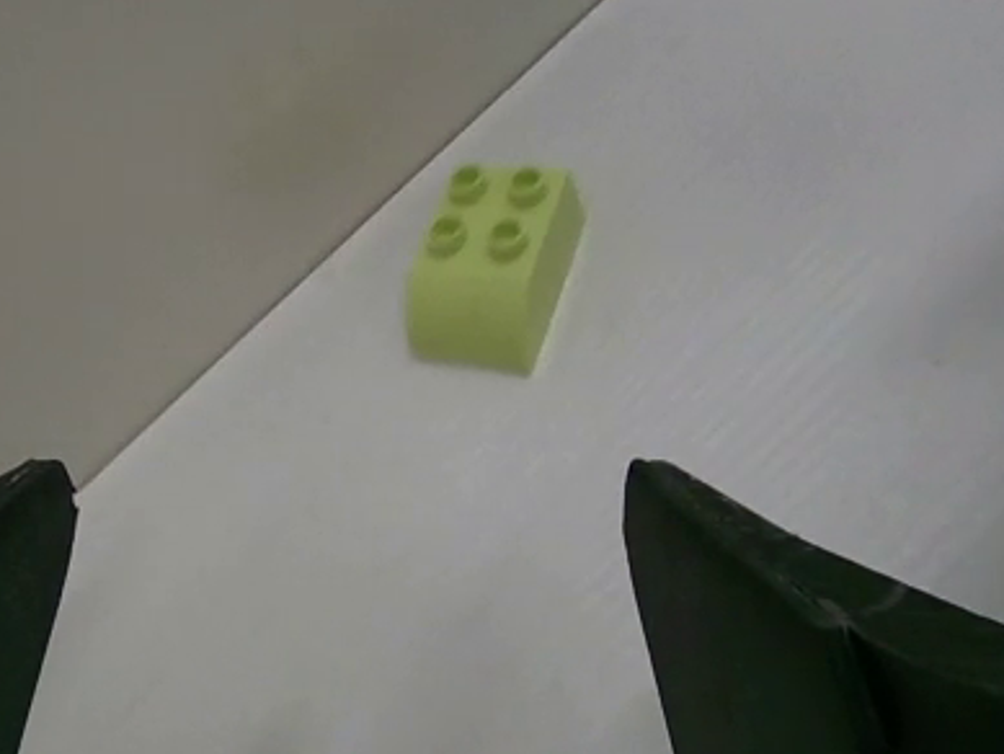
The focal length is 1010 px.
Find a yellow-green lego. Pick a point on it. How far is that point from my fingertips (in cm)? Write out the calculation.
Where the fingertips would meet: at (339, 483), depth ~ 14.9 cm
Yellow-green lego: at (489, 275), depth ~ 23.7 cm
Forward = object depth - fingertip depth = 23.7 - 14.9 = 8.8 cm
Right of the fingertips ~ 3.2 cm
Down from the fingertips ~ -3.9 cm
Total distance = sqrt(forward**2 + right**2 + down**2) = sqrt(8.8**2 + 3.2**2 + (-3.9)**2) = 10.1 cm
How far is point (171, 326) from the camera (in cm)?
26.4
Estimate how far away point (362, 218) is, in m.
0.286
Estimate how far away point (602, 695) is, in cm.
19.5
